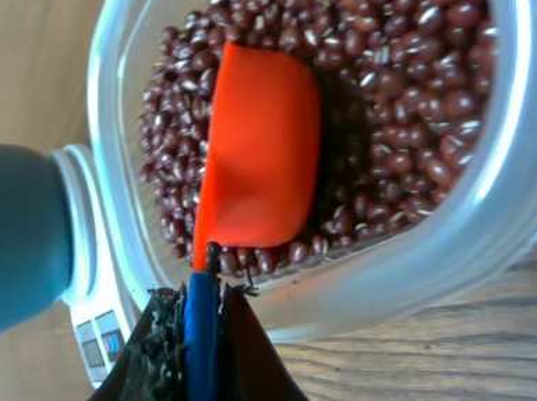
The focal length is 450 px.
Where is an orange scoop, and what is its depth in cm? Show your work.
Pixel: (255, 197)
Edge pixels: (249, 246), (277, 51)
Apparent span = √((277 − 249)² + (246 − 51)²) = 197 px
Physical span ≈ 5.5 cm
Distance from the camera = focal length × physical span / apparent span = 450 × 5.5 / 197 = 12.6 cm
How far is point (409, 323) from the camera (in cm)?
15.0
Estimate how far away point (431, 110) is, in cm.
9.8
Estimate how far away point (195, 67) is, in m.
0.152
